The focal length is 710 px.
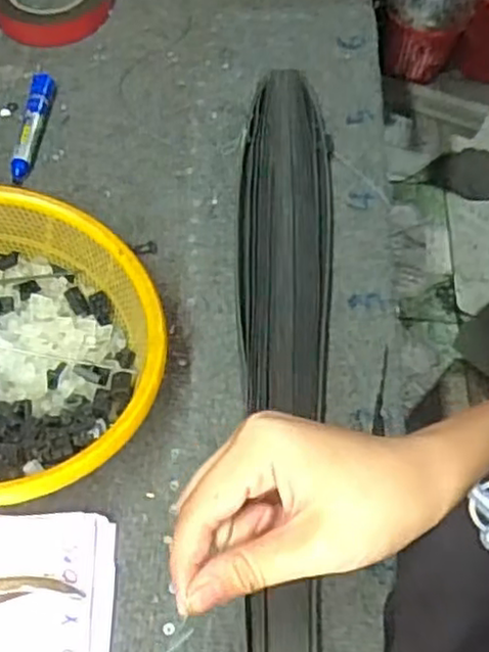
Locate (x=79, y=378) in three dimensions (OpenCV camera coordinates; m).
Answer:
(-0.109, 0.035, 0.455)

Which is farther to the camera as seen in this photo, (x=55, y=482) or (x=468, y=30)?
(x=468, y=30)

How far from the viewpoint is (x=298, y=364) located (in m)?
0.52

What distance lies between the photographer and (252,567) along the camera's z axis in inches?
11.43

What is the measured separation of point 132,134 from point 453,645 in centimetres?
49.6

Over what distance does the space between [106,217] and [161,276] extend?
7.9 centimetres

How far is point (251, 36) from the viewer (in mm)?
723

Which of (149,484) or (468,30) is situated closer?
(149,484)

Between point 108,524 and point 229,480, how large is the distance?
0.19 m

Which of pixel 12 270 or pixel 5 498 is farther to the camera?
pixel 12 270

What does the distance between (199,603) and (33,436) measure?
0.582 ft

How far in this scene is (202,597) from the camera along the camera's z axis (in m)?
0.29

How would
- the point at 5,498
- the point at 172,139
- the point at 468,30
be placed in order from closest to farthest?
the point at 5,498 → the point at 172,139 → the point at 468,30

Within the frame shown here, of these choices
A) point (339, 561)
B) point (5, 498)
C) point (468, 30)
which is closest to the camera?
point (339, 561)

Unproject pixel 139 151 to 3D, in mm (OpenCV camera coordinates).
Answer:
(-97, -157, 636)

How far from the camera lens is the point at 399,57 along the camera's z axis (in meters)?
2.12

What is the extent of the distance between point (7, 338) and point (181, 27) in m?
0.42

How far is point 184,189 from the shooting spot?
24.34 inches

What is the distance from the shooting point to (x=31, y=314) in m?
0.49

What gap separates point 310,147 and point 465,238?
1446 millimetres

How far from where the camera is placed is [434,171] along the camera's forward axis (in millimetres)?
2071

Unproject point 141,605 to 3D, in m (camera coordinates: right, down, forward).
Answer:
(-0.065, 0.174, 0.437)

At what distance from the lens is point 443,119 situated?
2.22m
